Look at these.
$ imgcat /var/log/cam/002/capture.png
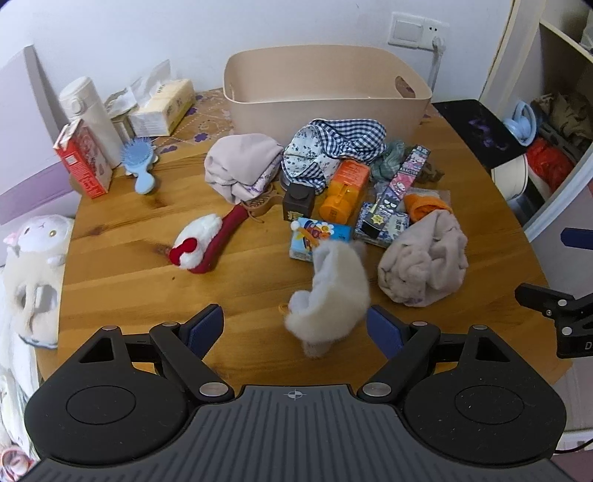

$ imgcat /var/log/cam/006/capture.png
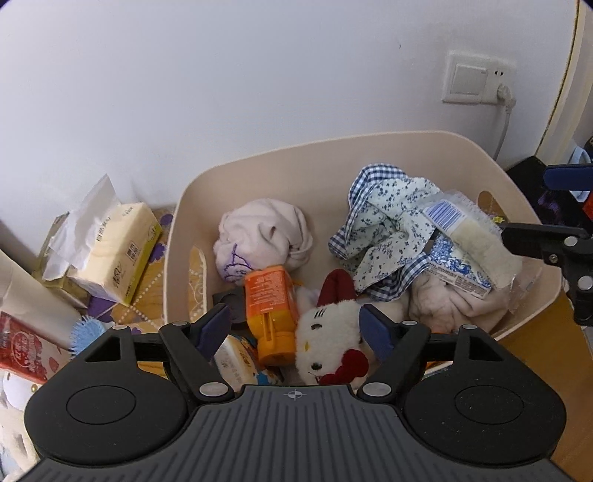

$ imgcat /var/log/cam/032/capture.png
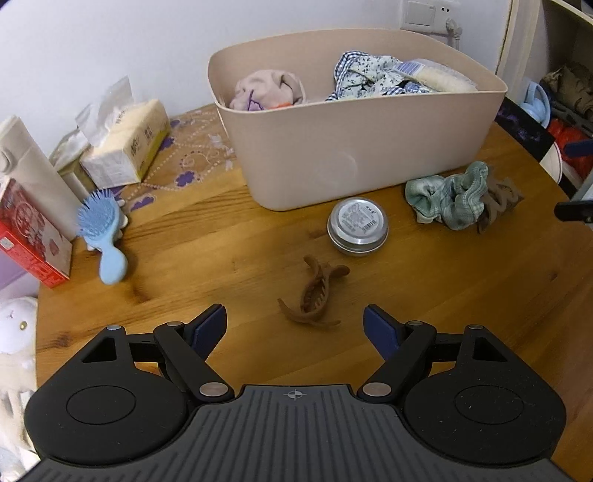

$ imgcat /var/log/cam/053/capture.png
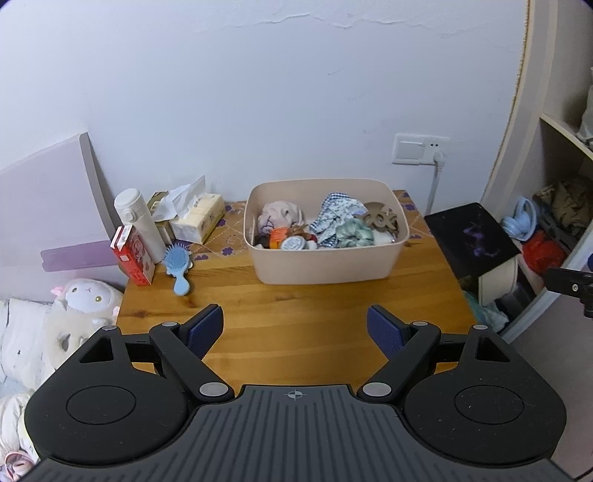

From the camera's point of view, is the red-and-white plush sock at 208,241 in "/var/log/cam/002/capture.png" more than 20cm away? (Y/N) Y
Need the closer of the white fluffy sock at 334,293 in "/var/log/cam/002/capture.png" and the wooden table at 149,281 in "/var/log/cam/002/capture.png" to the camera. The white fluffy sock is in front.
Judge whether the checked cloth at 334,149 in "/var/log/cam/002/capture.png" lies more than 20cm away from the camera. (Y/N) Y
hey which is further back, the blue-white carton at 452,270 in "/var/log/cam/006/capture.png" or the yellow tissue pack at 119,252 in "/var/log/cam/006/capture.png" That's the yellow tissue pack.
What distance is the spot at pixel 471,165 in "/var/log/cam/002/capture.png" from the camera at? The spot at pixel 471,165 in "/var/log/cam/002/capture.png" sits about 41.2cm away.
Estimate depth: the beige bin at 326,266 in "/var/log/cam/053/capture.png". The camera is 49.0cm from the beige bin at 326,266 in "/var/log/cam/053/capture.png".
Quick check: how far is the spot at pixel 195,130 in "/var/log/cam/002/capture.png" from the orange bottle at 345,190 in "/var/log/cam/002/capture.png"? My estimate is 31.1cm.
